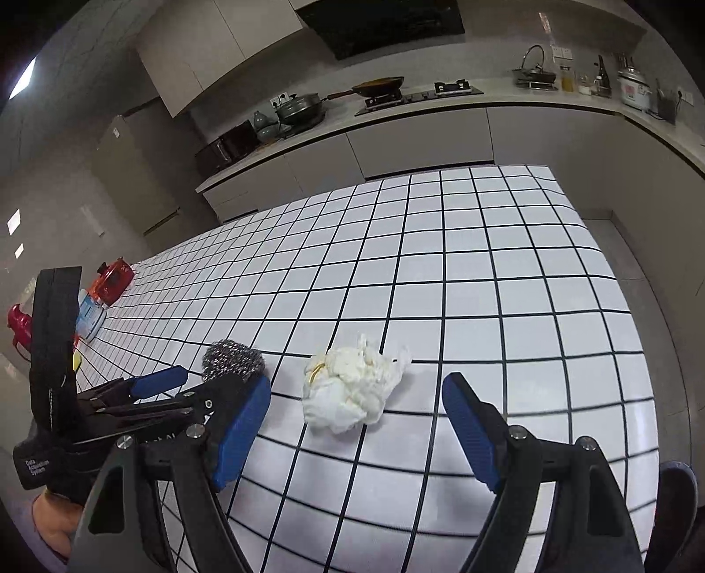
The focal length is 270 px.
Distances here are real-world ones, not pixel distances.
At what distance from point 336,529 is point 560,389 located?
16.7 cm

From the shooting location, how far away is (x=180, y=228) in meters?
1.891

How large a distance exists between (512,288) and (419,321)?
0.083 meters

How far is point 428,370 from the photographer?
0.178m

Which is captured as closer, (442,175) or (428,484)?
(428,484)

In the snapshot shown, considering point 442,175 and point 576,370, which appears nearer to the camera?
point 576,370

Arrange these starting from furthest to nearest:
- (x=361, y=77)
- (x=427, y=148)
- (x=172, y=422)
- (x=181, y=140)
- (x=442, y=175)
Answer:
(x=181, y=140) → (x=361, y=77) → (x=427, y=148) → (x=442, y=175) → (x=172, y=422)

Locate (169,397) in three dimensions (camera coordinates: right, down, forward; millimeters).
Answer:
(-220, 111, 252)

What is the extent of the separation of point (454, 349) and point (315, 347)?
0.113 m

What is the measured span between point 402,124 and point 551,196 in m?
1.227

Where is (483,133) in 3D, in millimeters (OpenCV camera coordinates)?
(671, -886, 1089)

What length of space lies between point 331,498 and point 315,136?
1.661 m

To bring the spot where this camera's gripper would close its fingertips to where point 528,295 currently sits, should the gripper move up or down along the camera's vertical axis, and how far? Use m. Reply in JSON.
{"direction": "up", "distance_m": 0.043}

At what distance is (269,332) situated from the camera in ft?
0.855

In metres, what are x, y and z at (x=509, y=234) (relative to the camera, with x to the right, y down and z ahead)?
(0.154, -0.068, 0.231)

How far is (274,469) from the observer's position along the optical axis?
0.538ft

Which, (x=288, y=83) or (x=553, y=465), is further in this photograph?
(x=288, y=83)

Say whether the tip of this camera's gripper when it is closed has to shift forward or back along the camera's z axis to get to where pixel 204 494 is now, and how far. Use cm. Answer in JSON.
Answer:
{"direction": "back", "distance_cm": 8.1}

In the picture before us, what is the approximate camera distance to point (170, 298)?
421 millimetres

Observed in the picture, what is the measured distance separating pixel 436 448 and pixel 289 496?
0.104 m

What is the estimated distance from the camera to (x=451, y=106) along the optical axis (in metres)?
1.038

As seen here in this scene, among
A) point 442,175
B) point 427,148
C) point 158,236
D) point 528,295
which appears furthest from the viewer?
point 158,236

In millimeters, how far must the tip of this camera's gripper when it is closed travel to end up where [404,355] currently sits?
69

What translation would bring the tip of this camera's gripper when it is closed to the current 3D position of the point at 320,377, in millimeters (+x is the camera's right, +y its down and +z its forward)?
(-22, 9, 33)

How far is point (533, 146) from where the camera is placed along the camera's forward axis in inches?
40.88

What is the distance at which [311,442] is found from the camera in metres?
0.171

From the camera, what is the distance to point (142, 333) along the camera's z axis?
385 millimetres
